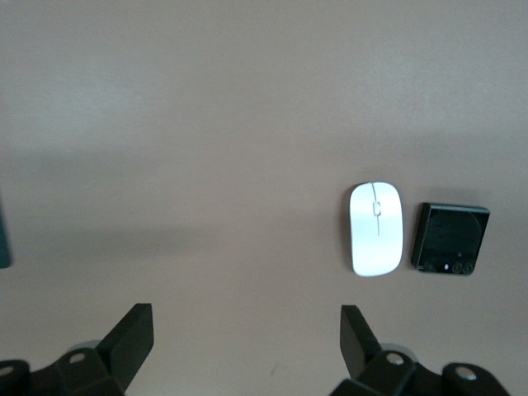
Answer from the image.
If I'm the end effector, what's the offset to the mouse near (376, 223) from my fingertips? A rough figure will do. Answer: right 13 cm, up 2 cm, forward 19 cm
